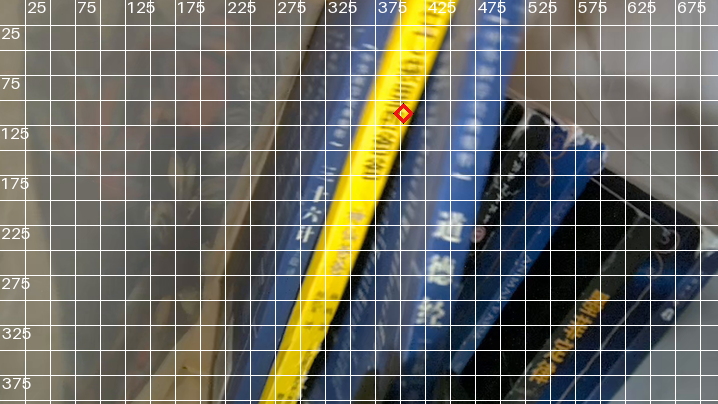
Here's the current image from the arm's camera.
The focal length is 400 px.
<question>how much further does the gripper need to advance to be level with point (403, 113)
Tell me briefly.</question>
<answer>1.7 inches.</answer>
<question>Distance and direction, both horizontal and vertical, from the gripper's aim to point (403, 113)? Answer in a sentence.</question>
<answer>Correction is 0.2 inches left and 1.9 inches up.</answer>
